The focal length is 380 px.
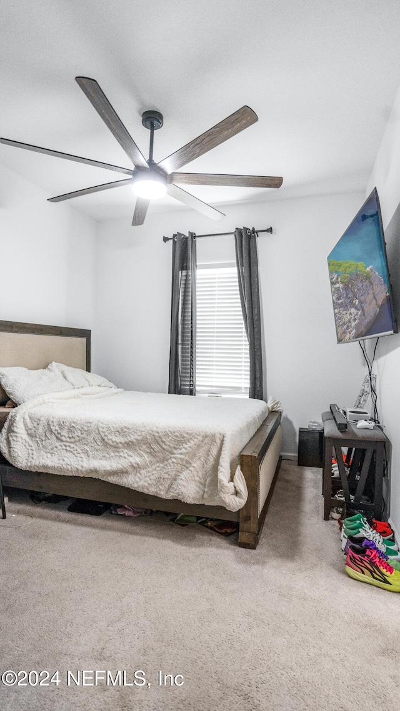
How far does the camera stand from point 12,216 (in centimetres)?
356

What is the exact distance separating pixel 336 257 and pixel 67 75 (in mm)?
2295

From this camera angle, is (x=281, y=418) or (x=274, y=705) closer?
(x=274, y=705)

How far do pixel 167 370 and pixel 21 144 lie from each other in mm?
2887

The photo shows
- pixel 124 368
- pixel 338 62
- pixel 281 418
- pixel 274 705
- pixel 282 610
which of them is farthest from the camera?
pixel 124 368

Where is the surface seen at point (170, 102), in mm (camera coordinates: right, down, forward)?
(-200, -1707, 2559)

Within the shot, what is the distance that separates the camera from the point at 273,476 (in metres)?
3.10

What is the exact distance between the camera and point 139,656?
4.53ft

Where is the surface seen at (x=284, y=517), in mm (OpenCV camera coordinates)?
(573, 1102, 2584)

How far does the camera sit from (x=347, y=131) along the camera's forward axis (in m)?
2.87

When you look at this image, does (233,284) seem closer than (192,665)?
No

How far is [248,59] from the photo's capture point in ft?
7.17

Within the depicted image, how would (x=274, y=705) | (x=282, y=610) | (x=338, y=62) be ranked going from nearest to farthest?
(x=274, y=705)
(x=282, y=610)
(x=338, y=62)

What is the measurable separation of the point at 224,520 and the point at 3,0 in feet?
9.92

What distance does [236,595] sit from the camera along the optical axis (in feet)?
5.75

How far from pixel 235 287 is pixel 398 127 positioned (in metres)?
2.22

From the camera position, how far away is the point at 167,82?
2371 millimetres

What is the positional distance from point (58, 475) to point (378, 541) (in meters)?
2.08

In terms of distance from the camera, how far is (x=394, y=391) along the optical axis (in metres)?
2.42

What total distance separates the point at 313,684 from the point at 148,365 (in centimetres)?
369

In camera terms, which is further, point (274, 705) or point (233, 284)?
point (233, 284)

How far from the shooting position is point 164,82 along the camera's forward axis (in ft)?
7.77

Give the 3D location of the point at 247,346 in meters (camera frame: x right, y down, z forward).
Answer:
(0.54, -0.10, 4.32)
